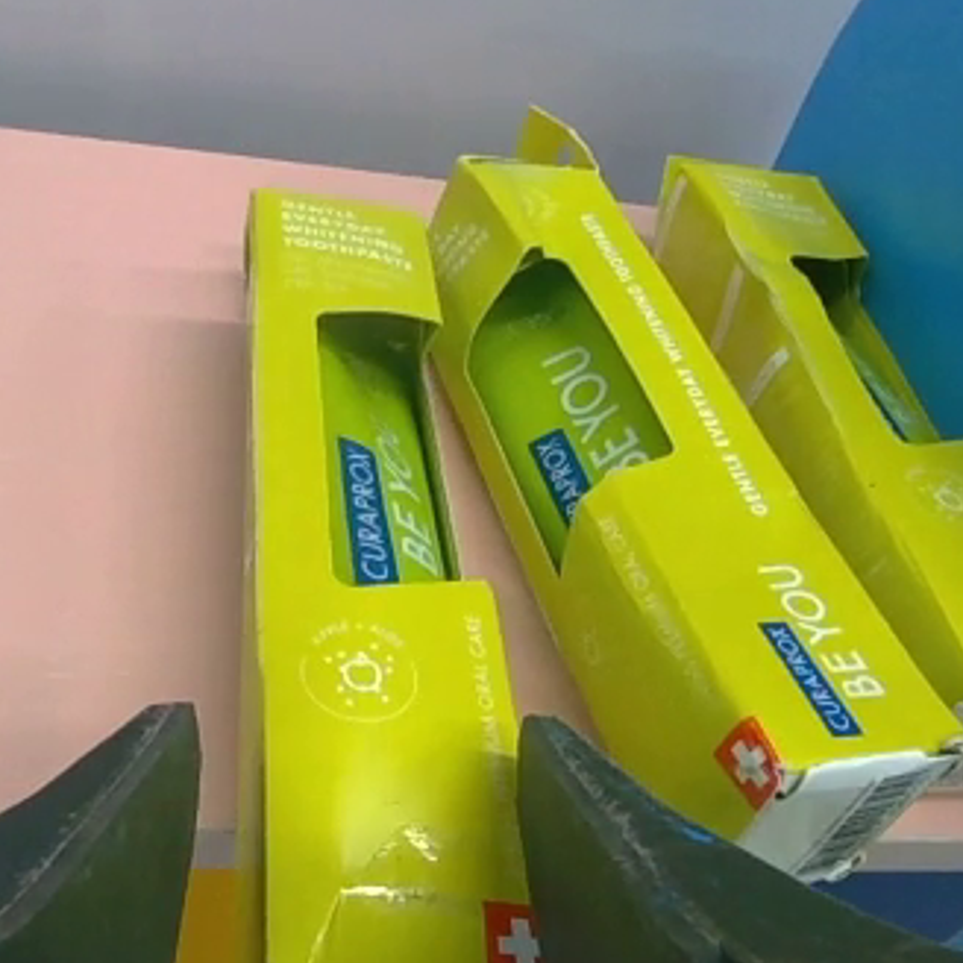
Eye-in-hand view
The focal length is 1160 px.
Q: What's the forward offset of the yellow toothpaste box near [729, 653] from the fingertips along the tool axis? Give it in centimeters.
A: 2.0 centimeters.
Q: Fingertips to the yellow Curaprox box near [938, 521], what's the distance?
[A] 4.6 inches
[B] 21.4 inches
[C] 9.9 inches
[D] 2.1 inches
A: [A]
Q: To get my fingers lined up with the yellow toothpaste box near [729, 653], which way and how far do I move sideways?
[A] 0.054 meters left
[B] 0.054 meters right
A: [B]
